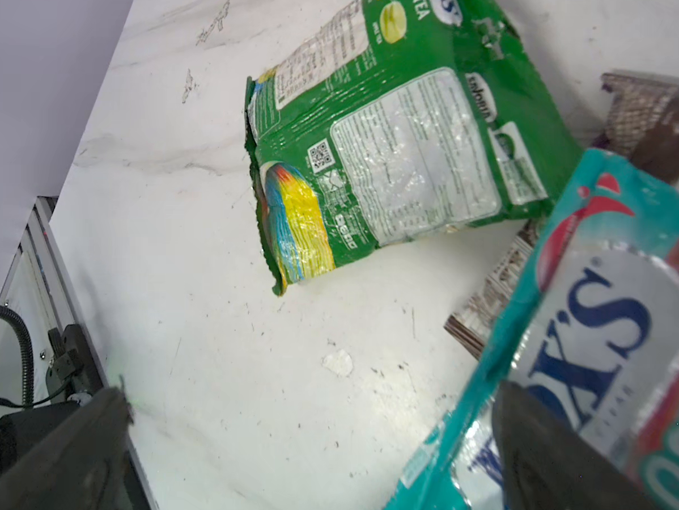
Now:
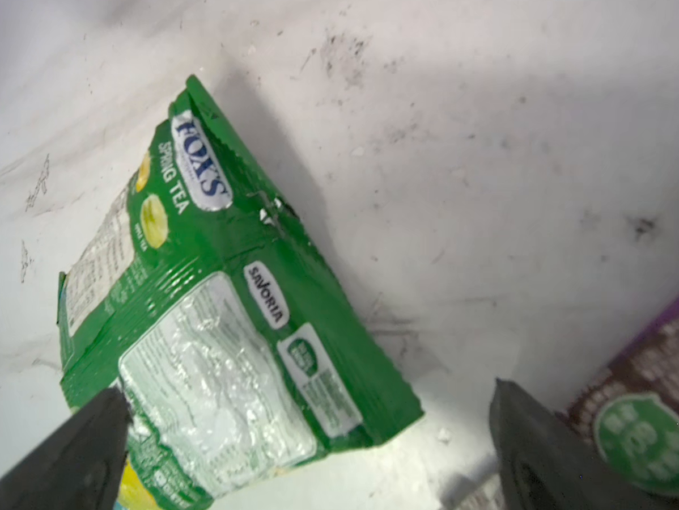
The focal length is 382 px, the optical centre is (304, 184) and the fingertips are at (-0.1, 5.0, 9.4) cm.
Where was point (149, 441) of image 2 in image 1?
[340, 191]
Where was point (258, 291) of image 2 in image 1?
[473, 94]
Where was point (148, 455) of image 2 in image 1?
[336, 201]
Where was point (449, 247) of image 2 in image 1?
[661, 73]
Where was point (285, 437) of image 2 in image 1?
[471, 200]
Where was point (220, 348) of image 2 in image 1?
[433, 125]
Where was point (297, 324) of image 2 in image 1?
[503, 122]
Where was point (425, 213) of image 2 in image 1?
[643, 46]
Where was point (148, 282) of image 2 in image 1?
[375, 68]
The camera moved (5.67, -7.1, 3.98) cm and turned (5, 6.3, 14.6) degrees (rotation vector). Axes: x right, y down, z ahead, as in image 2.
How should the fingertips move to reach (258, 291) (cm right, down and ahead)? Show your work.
Same point in image 1: (473, 94)
Lens distortion: small
Corrected for the turn = (473, 94) rotated by (-5, -6.3, -14.6) degrees = (401, 99)
Disparity in y = 99 - 291 = -192 px
Pixels from centre = 99 - 184 = -85 px
Depth = (focal length * move down - pixels from centre * move ahead) / disparity = (382 * (-7.1) - (-85) * 3.98) / (-192) = (-2712.2 - (-338.3)) / (-192) = -2373.9 / (-192) = 12.4 cm
Right of the camera ~ -1.5 cm
Down from the camera ~ 3.2 cm
Offset = (right, down, depth) - fingertips = (-1.5, 3.2, 12.4) - (-0.1, 5.0, 9.4) = (-1.4, -1.8, 3.0) cm
If I closed now, would that point be between the fingertips? no
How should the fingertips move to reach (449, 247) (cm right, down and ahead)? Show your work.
Same point in image 1: (661, 73)
Lens distortion: small
Corrected for the turn = (661, 73) rotated by (-5, -6.3, -14.6) degrees = (551, 44)
Disparity in y = 44 - 247 = -203 px
Pixels from centre = 44 - 184 = -140 px
Depth = (focal length * move down - pixels from centre * move ahead) / disparity = (382 * (-7.1) - (-140) * 3.98) / (-203) = (-2712.2 - (-557.2)) / (-203) = -2155 / (-203) = 10.6 cm
Right of the camera ~ 4.0 cm
Down from the camera ~ 1.6 cm
Offset = (right, down, depth) - fingertips = (4.0, 1.6, 10.6) - (-0.1, 5.0, 9.4) = (4.1, -3.4, 1.2) cm
If I closed now, would that point be between the fingertips? no
